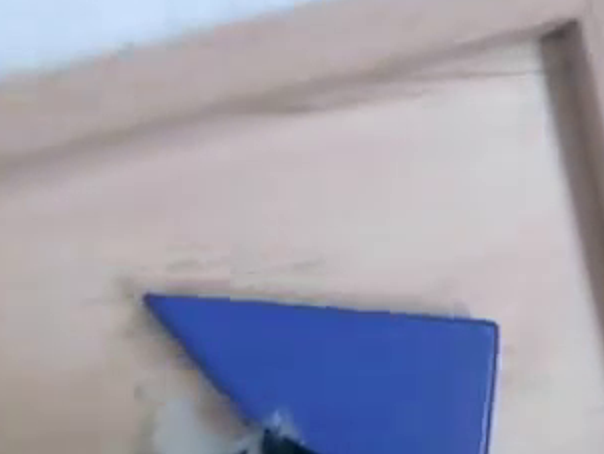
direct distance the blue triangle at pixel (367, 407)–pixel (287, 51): 0.051 m
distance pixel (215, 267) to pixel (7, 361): 0.031 m
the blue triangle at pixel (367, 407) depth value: 0.120 m
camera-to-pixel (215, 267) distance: 0.127 m
